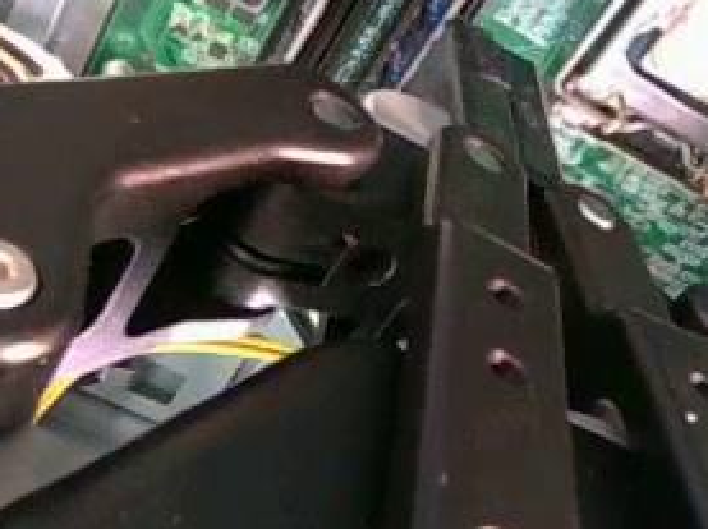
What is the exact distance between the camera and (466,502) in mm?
71

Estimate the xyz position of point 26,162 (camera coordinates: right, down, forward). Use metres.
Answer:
(-0.028, -0.009, 0.088)

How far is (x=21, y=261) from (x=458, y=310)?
3.7 centimetres

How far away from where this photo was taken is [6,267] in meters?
0.078

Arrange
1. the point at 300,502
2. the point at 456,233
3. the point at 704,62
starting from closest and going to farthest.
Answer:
the point at 300,502, the point at 456,233, the point at 704,62

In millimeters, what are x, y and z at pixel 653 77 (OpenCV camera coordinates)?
(65, -41, 215)

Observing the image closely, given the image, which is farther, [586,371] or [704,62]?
[704,62]

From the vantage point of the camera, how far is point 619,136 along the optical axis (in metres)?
0.229

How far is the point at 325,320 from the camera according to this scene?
11.6cm

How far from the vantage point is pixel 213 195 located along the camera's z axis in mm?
105

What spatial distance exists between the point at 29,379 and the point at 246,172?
1.48 inches

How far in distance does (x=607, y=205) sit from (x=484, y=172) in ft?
0.071

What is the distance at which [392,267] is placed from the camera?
0.111 meters

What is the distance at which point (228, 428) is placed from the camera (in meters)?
0.078

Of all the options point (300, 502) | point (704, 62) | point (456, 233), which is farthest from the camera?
point (704, 62)

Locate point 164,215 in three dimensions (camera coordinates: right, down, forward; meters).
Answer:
(-0.019, -0.005, 0.101)

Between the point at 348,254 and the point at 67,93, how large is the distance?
0.115 ft

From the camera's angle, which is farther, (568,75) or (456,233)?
(568,75)

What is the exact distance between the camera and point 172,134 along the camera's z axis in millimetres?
101

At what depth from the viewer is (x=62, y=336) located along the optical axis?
0.077m

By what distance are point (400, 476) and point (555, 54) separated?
16.3cm
